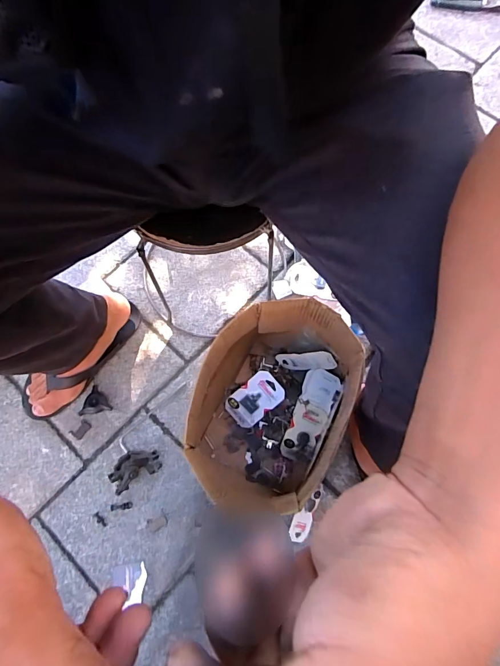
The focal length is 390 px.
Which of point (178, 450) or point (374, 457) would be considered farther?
point (178, 450)

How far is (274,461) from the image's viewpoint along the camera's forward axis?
0.67m

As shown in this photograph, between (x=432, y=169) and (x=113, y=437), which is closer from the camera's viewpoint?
(x=432, y=169)

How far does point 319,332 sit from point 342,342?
47 millimetres

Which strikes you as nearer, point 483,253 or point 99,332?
point 483,253

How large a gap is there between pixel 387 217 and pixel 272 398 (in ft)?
1.49

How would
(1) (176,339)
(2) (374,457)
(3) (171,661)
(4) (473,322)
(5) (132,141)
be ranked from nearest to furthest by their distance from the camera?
(3) (171,661) < (4) (473,322) < (5) (132,141) < (2) (374,457) < (1) (176,339)

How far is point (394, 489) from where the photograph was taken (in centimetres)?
16.2

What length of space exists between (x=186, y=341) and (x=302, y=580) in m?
0.60

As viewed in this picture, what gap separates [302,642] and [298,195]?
1.112 ft

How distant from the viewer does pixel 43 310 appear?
1.444 feet

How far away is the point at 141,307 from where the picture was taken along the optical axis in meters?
0.78

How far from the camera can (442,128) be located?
272 mm

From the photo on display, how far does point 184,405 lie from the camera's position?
72.2 cm

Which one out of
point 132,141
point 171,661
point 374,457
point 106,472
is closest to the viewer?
point 171,661

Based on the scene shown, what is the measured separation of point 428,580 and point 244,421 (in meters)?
0.57

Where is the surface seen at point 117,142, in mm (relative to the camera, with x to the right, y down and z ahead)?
(-116, -167, 342)

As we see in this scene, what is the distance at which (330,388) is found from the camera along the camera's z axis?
2.228ft

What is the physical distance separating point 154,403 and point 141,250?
0.31 m

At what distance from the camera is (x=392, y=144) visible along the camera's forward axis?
0.920 ft

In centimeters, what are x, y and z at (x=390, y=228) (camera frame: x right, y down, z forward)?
(9.8, -7.3, 27.2)

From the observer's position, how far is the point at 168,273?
0.79 meters

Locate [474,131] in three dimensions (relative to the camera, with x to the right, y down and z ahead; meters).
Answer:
(0.158, -0.142, 0.275)
